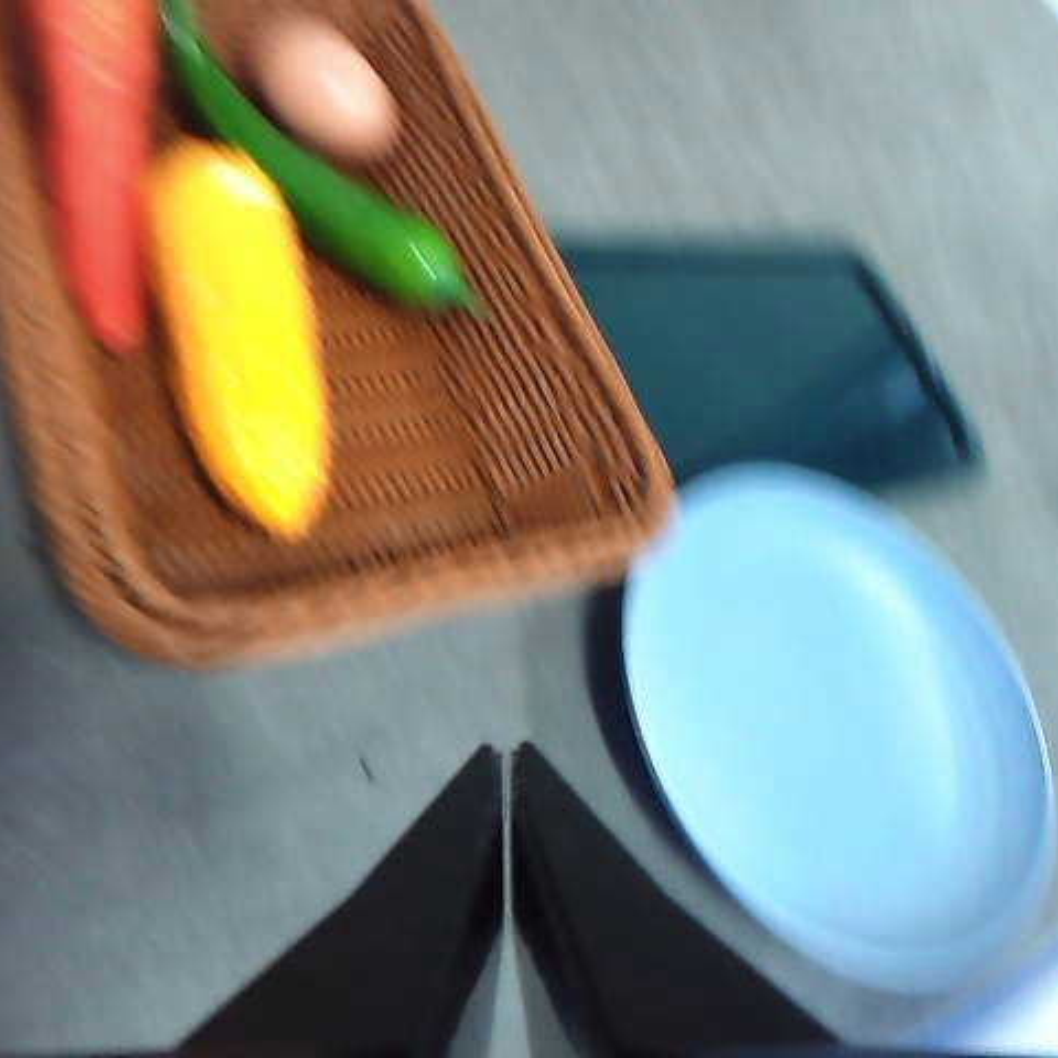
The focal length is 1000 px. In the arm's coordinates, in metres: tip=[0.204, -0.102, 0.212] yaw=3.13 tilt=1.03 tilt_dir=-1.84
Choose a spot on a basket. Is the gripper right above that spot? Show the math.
Basket: pixel (512, 474)
Going straight down, the gripper lands at: (238, 1036)
Error right in the picture ≈ 0.068 m
Error up in the picture ≈ 0.189 m
Picture right, in the arm's axes = (cos(yaw), sin(yaw)) = (cos(3.13), sin(3.13)) = (-1.000, 0.012)
Picture up, in the arm's axes = (-sin(yaw), cos(yaw)) = (-0.012, -1.000)
Move = error right × picture right + error up × picture up = 0.068 × (-1.000, 0.012) + 0.189 × (-0.012, -1.000) = (-0.070, -0.188) m
Target = tip + move = (0.204, -0.102) + (-0.070, -0.188) = (0.134, -0.290) m
Distance to move = √((-0.070)² + (-0.188)²) = 0.201 m
Lined up (within 0.02 m)? 0.201 ≥ 0.02, so no
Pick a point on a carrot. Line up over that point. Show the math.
Carrot: pixel (95, 155)
Going straight down, the gripper lands at: (238, 1036)
Error right in the picture ≈ -0.095 m
Error up in the picture ≈ 0.250 m
Picture right, in the arm's axes = (cos(yaw), sin(yaw)) = (cos(3.13), sin(3.13)) = (-1.000, 0.012)
Picture up, in the arm's axes = (-sin(yaw), cos(yaw)) = (-0.012, -1.000)
Move = error right × picture right + error up × picture up = -0.095 × (-1.000, 0.012) + 0.250 × (-0.012, -1.000) = (0.092, -0.251) m
Target = tip + move = (0.204, -0.102) + (0.092, -0.251) = (0.296, -0.353) m
Distance to move = √(0.092² + (-0.251)²) = 0.267 m
Already lined up (within 0.02 m)? 0.267 ≥ 0.02, so no
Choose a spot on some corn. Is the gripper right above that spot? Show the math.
Corn: pixel (239, 331)
Going straight down, the gripper lands at: (238, 1036)
Error right in the picture ≈ -0.039 m
Error up in the picture ≈ 0.185 m
Picture right, in the arm's axes = (cos(yaw), sin(yaw)) = (cos(3.13), sin(3.13)) = (-1.000, 0.012)
Picture up, in the arm's axes = (-sin(yaw), cos(yaw)) = (-0.012, -1.000)
Move = error right × picture right + error up × picture up = -0.039 × (-1.000, 0.012) + 0.185 × (-0.012, -1.000) = (0.037, -0.185) m
Target = tip + move = (0.204, -0.102) + (0.037, -0.185) = (0.241, -0.287) m
Distance to move = √(0.037² + (-0.185)²) = 0.189 m
Lined up (within 0.02 m)? 0.189 ≥ 0.02, so no
